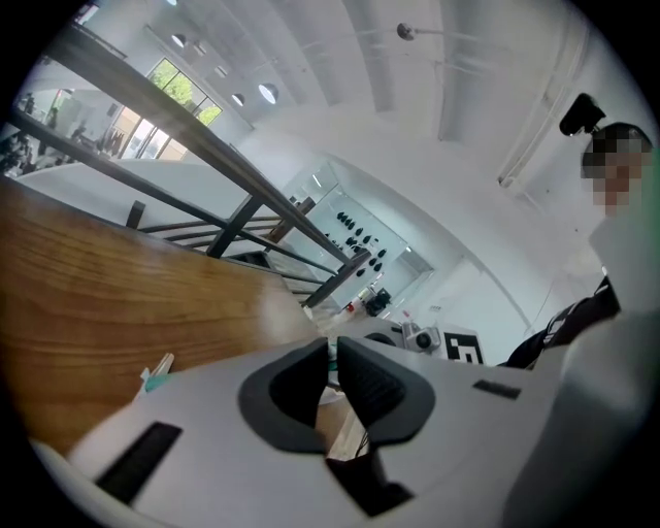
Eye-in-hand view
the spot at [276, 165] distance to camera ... 340.9 cm
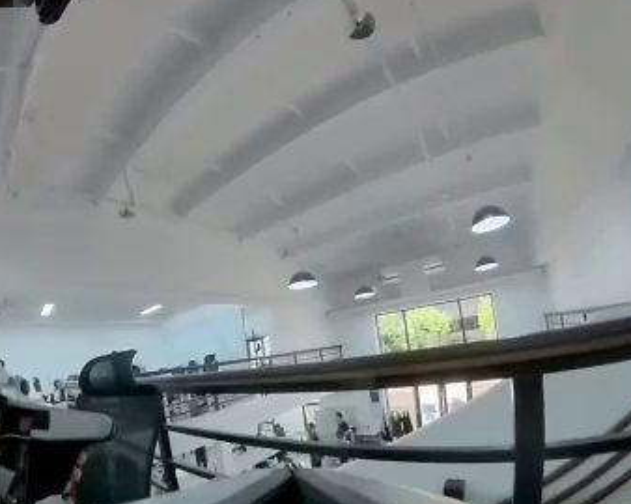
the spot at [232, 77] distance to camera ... 278.6 cm
